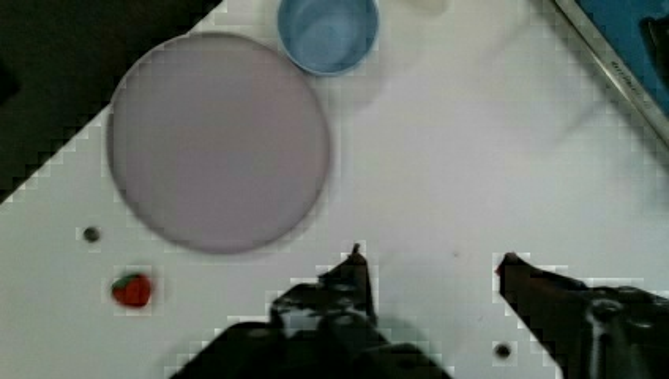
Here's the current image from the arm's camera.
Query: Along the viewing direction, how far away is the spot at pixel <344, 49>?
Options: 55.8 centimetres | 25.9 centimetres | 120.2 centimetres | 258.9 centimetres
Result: 55.8 centimetres
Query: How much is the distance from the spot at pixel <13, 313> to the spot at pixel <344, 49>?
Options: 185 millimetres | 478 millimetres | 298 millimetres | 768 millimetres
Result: 478 millimetres
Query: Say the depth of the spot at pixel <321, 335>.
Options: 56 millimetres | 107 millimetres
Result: 107 millimetres
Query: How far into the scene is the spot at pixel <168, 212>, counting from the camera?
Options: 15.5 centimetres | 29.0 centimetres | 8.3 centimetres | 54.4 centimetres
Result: 54.4 centimetres
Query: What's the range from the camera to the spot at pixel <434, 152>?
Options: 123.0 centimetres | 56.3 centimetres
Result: 56.3 centimetres
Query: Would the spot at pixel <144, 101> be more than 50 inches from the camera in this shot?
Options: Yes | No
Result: No
